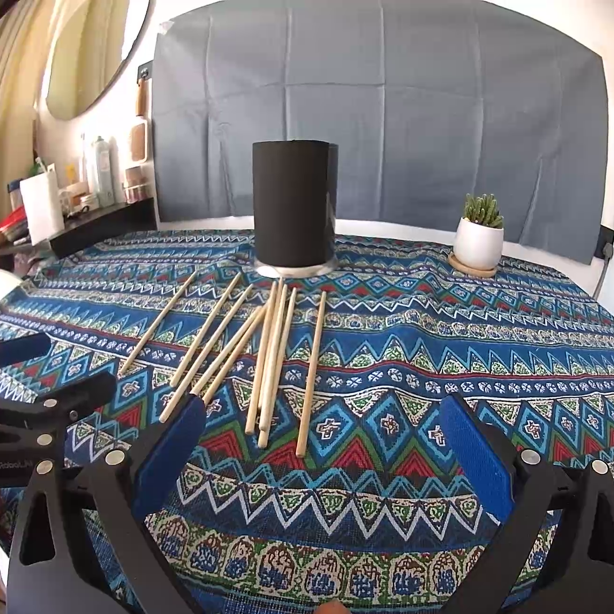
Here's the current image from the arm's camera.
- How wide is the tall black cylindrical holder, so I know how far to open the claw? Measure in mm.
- 99 mm
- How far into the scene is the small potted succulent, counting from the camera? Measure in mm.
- 369 mm
